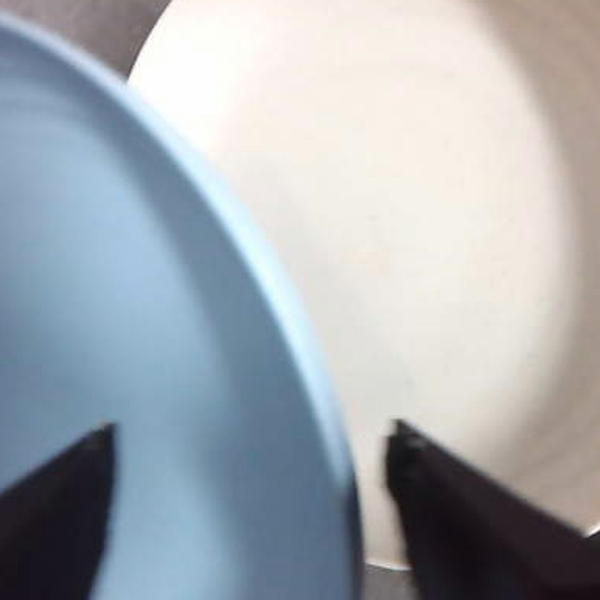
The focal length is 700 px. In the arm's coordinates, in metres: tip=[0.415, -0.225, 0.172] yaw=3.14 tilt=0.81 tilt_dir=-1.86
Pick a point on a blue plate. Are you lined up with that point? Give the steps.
Blue plate: pixel (22, 286)
Going straight down, the gripper lands at: (214, 472)
Error right in the image: about -0.047 m
Error up in the image: about 0.048 m
Image right, in the arm's axes = (cos(yaw), sin(yaw)) = (cos(3.14), sin(3.14)) = (-1.000, 0.002)
Image up, in the arm's axes = (-sin(yaw), cos(yaw)) = (-0.002, -1.000)
Move = error right * image right + error up * image up = -0.047 * (-1.000, 0.002) + 0.048 * (-0.002, -1.000) = (0.047, -0.048) m
New position = tip + move = (0.415, -0.225) + (0.047, -0.048) = (0.462, -0.273) m
Length of the move = sqrt(0.047^2 + (-0.048)^2) = 0.067 m
Lined up (within 0.02 m)? 0.067 >= 0.02, so no
